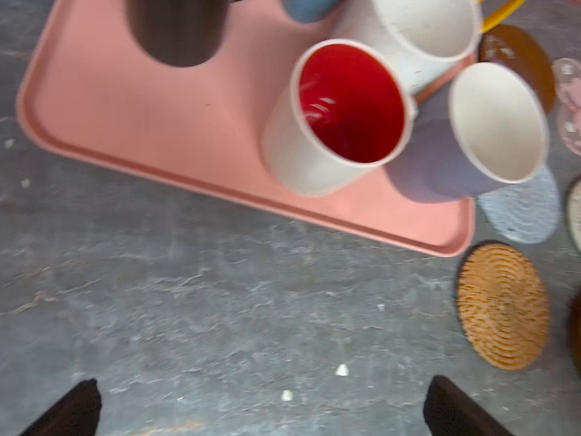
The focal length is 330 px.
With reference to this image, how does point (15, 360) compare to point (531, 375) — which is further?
point (531, 375)

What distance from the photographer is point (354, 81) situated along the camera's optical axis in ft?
0.828

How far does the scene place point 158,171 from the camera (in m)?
0.244

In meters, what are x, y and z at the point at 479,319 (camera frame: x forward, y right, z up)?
(0.321, 0.169, -0.086)

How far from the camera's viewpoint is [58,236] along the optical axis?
21.6cm

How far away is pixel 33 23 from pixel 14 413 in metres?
0.254

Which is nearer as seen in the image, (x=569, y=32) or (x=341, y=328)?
(x=341, y=328)

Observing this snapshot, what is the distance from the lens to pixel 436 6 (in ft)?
0.889

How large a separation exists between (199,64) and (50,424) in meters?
0.256

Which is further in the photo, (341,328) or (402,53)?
(341,328)

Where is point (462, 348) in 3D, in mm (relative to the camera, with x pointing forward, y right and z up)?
(314, 151, -108)

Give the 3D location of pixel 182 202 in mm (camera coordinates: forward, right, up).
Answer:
(249, -84, 11)

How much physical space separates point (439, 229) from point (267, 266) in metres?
0.171

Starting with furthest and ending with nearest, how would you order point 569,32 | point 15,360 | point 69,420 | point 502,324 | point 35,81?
point 569,32 → point 502,324 → point 35,81 → point 15,360 → point 69,420

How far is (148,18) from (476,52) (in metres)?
0.349

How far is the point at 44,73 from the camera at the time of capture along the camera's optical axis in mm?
225

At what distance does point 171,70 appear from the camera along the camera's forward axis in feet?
0.855

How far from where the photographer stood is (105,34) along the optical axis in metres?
0.246

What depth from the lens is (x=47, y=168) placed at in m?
0.220

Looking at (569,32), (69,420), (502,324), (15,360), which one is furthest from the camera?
(569,32)

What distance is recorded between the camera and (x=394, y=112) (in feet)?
0.787

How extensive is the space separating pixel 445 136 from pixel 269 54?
0.162m
